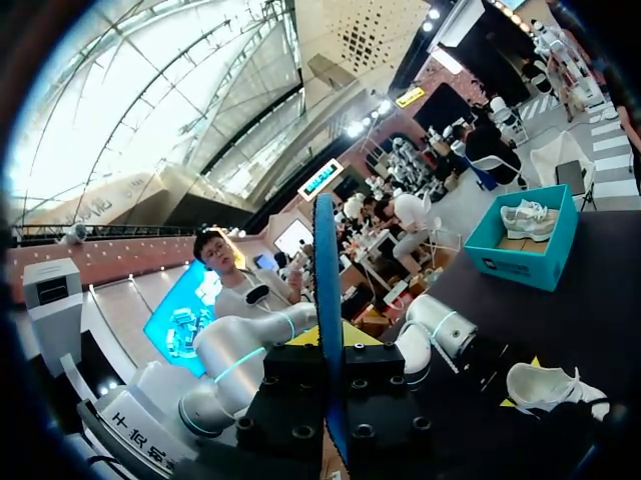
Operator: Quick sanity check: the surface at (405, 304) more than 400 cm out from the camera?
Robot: No
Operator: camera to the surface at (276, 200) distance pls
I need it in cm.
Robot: About 780.0 cm
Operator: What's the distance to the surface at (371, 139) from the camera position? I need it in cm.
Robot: About 652.2 cm
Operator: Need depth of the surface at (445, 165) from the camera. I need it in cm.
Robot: About 442.2 cm
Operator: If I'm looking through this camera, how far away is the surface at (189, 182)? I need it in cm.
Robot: About 443.5 cm
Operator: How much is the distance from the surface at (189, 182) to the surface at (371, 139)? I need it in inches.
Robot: About 229.9 in
